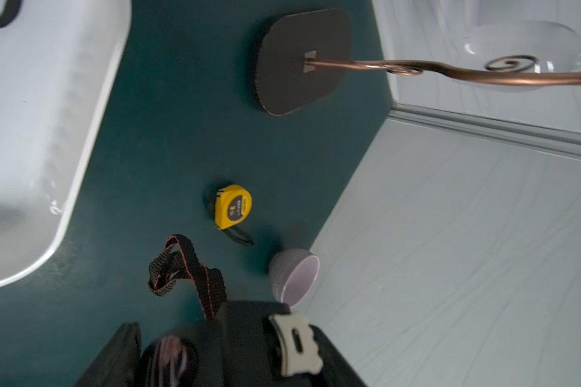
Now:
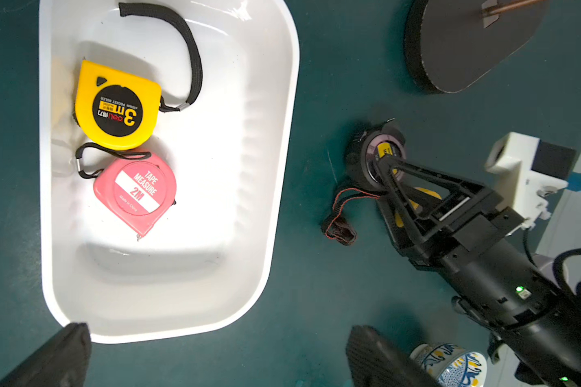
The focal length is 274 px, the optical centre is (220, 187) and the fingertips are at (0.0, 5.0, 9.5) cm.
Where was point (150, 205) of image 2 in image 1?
out of view
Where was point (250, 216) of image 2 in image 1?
[58, 175]
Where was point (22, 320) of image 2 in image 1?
out of view
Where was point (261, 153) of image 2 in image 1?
[80, 111]
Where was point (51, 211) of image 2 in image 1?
out of view
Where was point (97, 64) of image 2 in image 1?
out of view
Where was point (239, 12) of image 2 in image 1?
out of view
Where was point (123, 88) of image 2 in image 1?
out of view
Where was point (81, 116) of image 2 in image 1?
out of view
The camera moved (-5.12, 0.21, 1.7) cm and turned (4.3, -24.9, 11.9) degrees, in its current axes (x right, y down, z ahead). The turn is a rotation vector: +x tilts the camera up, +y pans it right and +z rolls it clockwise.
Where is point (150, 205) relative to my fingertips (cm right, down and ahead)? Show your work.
Match in image 1: out of view, so can't triangulate
Depth by eye ≈ 22.6 cm
Right of the camera ≈ -5.8 cm
Down from the camera ≈ 1.3 cm
From the fingertips = (right, down, depth) - fingertips = (-5.8, 1.3, 22.6) - (0.0, 5.0, 9.5) = (-5.8, -3.7, 13.1) cm
Between the fingers? no
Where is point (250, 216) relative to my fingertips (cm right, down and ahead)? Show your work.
Match in image 1: (58, 175)
Lens distortion: small
Without the rotation = (58, 175) rotated by (-4.3, 24.9, -11.9) degrees = (195, 214)
Shift in x = 195 - 250 = -55 px
Pixels from centre = 195 - 220 = -25 px
Depth = (focal length · move right - pixels from centre · move ahead) / shift = (274 · (-5.12) - (-25) · 1.7) / (-55) = (-1402.88 - (-42.5)) / (-55) = -1360.38 / (-55) = 24.7 cm
Right of the camera ≈ 2.7 cm
Down from the camera ≈ 2.4 cm
From the fingertips = (right, down, depth) - fingertips = (2.7, 2.4, 24.7) - (0.0, 5.0, 9.5) = (2.7, -2.6, 15.2) cm
Between the fingers? no
